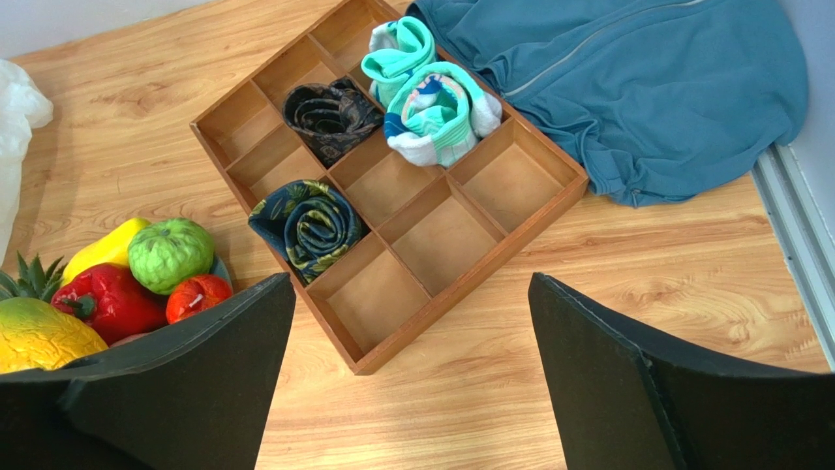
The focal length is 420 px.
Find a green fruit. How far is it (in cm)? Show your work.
Position in the image: (172, 245)
Endpoints: (154, 223), (185, 280)
Size in the image = √((185 - 154)² + (280 - 223)²) = 65 px
Actual size ≈ 6.4 cm
Depth = focal length · actual size / size in the image = 420 · 6.4 / 65 = 41.4 cm
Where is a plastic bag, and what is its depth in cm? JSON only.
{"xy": [24, 105], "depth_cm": 55.6}
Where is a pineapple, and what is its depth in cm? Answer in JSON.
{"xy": [39, 282], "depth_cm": 42.2}
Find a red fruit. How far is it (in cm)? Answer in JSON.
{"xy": [204, 289], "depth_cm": 38.4}
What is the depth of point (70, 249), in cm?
52.1
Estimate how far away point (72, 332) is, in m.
0.33
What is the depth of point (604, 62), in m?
0.39
